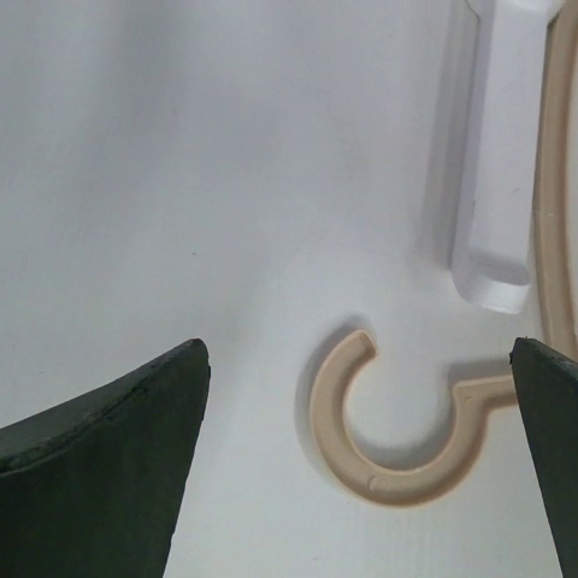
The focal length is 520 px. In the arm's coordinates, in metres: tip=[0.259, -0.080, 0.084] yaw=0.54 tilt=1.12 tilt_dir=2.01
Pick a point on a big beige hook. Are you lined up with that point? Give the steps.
Big beige hook: pixel (387, 487)
Going straight down, the gripper lands at: (326, 371)
Error right in the image ~ 0.027 m
Error up in the image ~ -0.049 m
Image right, in the arm's axes = (cos(yaw), sin(yaw)) = (cos(0.54), sin(0.54)) = (0.858, 0.514)
Image up, in the arm's axes = (-sin(yaw), cos(yaw)) = (-0.514, 0.858)
Move = error right * image right + error up * image up = 0.027 * (0.858, 0.514) + (-0.049) * (-0.514, 0.858) = (0.048, -0.028) m
Goal = tip + move = (0.259, -0.080) + (0.048, -0.028) = (0.307, -0.108) m
Length of the move = sqrt(0.048**2 + (-0.028)**2) = 0.056 m
Lined up (within 0.02 m)? 0.056 >= 0.02, so no
